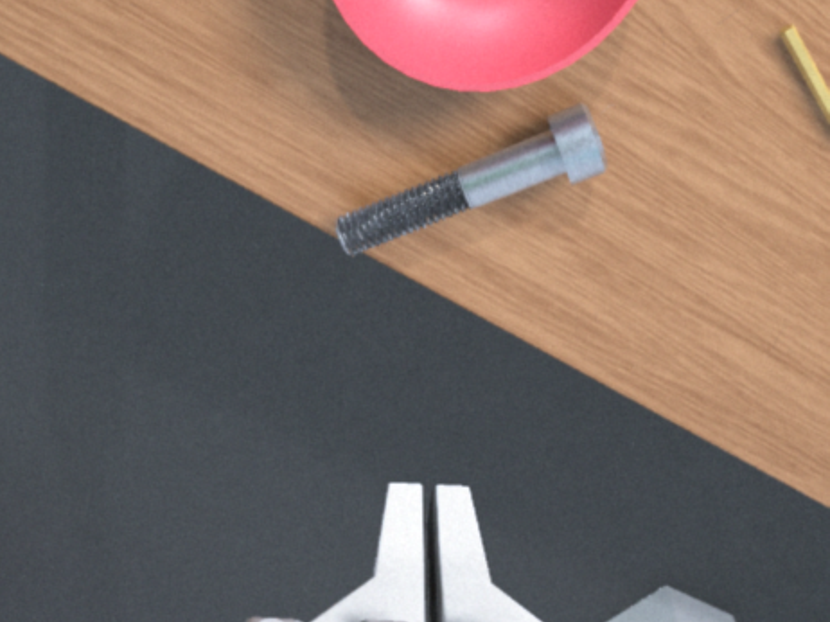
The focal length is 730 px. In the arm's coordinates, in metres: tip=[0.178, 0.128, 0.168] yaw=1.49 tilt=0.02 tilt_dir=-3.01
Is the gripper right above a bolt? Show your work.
Bolt: at (482, 182)
Where the gripper would land: (412, 61)
Error right in the image ≈ 0.032 m
Error up in the image ≈ -0.041 m
Image right, in the arm's axes = (cos(yaw), sin(yaw)) = (cos(1.49), sin(1.49)) = (0.081, 0.997)
Image up, in the arm's axes = (-sin(yaw), cos(yaw)) = (-0.997, 0.081)
Move = error right × image right + error up × image up = 0.032 × (0.081, 0.997) + (-0.041) × (-0.997, 0.081) = (0.043, 0.029) m
Target = tip + move = (0.178, 0.128) + (0.043, 0.029) = (0.221, 0.157) m
Distance to move = √(0.043² + 0.029²) = 0.052 m
Lined up (within 0.02 m)? 0.052 ≥ 0.02, so no
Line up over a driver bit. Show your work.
Driver bit: at (807, 67)
Where the gripper would land: (412, 61)
Error right in the image ≈ 0.158 m
Error up in the image ≈ 0.007 m
Image right, in the arm's axes = (cos(yaw), sin(yaw)) = (cos(1.49), sin(1.49)) = (0.081, 0.997)
Image up, in the arm's axes = (-sin(yaw), cos(yaw)) = (-0.997, 0.081)
Move = error right × image right + error up × image up = 0.158 × (0.081, 0.997) + 0.007 × (-0.997, 0.081) = (0.006, 0.158) m
Target = tip + move = (0.178, 0.128) + (0.006, 0.158) = (0.184, 0.286) m
Distance to move = √(0.006² + 0.158²) = 0.158 m
Lined up before the move (within 0.02 m)? 0.158 ≥ 0.02, so no
